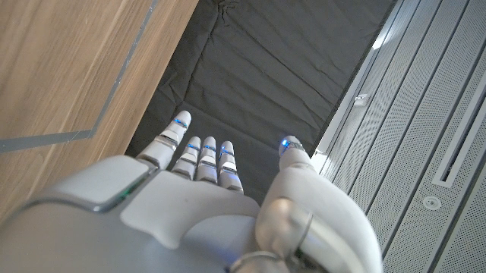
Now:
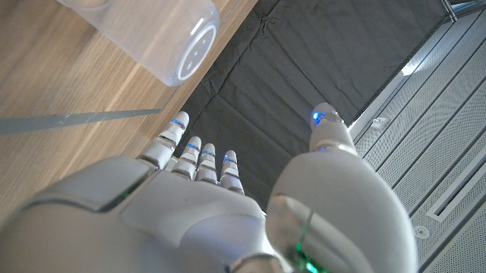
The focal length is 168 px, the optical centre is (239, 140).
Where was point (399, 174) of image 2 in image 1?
[394, 147]
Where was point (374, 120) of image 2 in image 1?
[356, 98]
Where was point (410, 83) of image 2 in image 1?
[382, 55]
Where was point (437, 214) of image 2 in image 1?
[443, 180]
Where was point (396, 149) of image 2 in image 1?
[385, 122]
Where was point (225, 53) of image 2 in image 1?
[182, 50]
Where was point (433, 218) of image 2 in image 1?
[440, 185]
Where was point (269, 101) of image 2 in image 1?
[246, 98]
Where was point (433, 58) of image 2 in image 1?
[398, 27]
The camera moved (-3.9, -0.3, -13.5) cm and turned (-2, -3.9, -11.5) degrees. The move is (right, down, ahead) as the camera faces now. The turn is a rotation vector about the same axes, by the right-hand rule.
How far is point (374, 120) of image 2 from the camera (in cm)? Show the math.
Same point in image 1: (356, 98)
Lens distortion: small
Corrected for the turn = (356, 98) rotated by (2, 3.9, 11.5) degrees = (382, 116)
Disparity in x = 382 - 374 = 8 px, too small to triangulate
Depth ~ 186.4 cm
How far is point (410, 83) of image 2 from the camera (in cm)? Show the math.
Same point in image 1: (382, 55)
Lens distortion: small, but non-square pixels can throw off triangulation
Depth ~ 178.7 cm
